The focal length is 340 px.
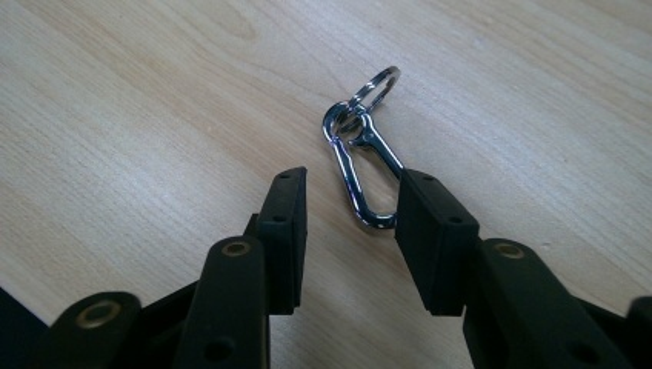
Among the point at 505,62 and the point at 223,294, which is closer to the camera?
the point at 223,294

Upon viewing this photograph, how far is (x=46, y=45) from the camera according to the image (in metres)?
0.14

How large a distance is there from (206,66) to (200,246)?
0.07m

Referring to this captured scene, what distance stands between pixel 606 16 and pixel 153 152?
0.590 ft

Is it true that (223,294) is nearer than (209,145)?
Yes

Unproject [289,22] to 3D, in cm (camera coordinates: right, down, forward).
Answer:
(-1.4, -6.4, 13.1)

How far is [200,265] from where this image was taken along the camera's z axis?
0.402ft

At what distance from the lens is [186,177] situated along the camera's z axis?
0.13 m

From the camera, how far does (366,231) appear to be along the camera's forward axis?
0.12 metres

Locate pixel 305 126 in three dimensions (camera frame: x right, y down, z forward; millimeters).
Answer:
(-8, -22, 126)

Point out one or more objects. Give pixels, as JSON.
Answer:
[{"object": "split ring", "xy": [379, 88]}]

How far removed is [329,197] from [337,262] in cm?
2.3

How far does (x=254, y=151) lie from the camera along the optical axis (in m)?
0.13

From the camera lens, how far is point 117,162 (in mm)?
128

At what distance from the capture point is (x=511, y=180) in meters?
0.12

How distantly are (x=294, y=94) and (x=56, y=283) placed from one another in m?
0.11

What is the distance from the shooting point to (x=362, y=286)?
11.9 centimetres

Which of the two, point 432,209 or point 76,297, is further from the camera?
point 76,297
